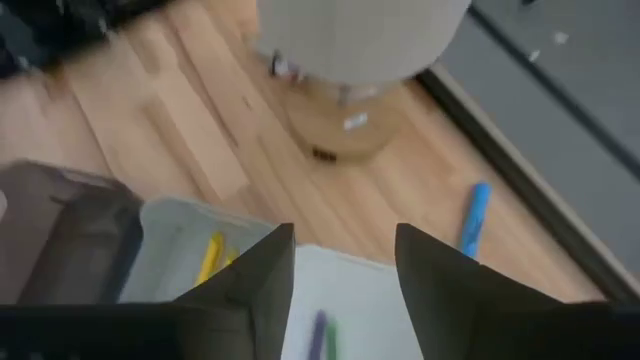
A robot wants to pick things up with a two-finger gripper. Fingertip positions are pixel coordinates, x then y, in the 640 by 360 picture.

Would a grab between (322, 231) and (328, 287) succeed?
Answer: Yes

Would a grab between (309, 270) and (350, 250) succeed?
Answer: No

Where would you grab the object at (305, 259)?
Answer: [[329, 283], [331, 237]]

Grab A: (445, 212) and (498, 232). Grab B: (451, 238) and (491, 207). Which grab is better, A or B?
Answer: A

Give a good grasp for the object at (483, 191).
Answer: [[457, 210], [488, 221]]

